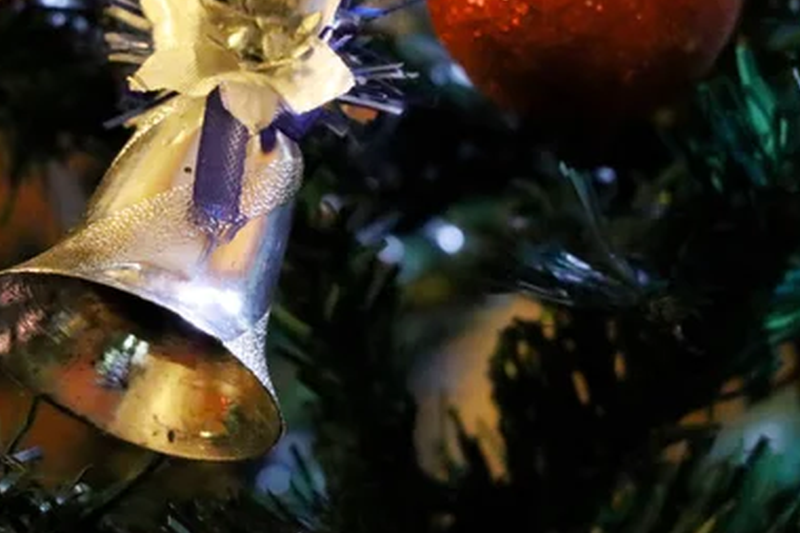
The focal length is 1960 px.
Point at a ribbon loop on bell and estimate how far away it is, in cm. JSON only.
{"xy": [220, 171], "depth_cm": 31.7}
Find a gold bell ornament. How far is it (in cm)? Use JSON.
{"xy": [196, 188], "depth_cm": 31.6}
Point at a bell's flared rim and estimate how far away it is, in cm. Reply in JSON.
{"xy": [129, 357], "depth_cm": 33.9}
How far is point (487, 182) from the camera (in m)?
0.429
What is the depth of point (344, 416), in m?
0.370
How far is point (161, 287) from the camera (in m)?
0.309
